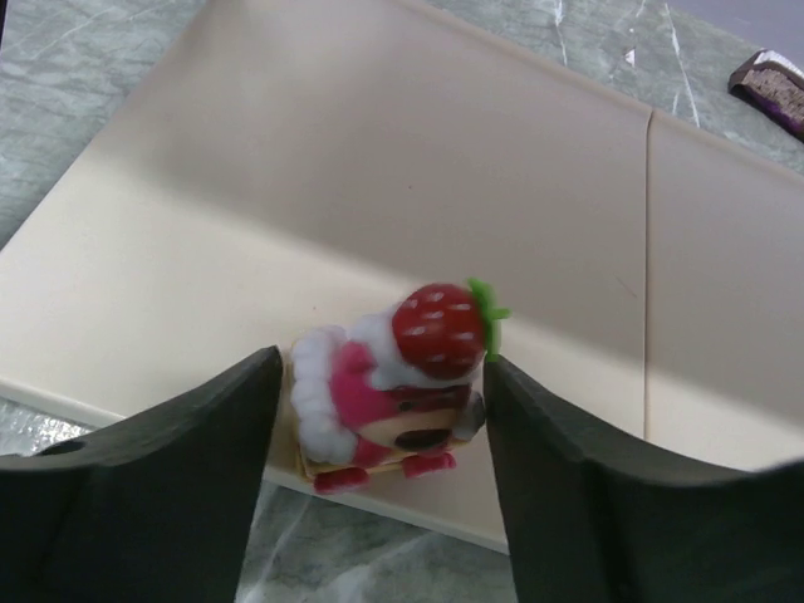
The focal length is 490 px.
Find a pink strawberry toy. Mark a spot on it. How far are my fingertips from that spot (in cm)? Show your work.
Where the fingertips would meet: pixel (380, 363), depth ≈ 14.9 cm
Pink strawberry toy: pixel (381, 396), depth ≈ 12.2 cm
Forward = object depth − fingertip depth = 12.2 − 14.9 = -2.7 cm
Right of the fingertips ≈ 0.1 cm
Down from the fingertips ≈ 0.5 cm
Straight-line distance = √(forward² + right² + down²) = √((-2.7)² + 0.1² + 0.5²) = 2.7 cm
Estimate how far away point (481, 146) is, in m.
0.226
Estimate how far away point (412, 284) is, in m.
0.186
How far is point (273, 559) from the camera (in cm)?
15.9
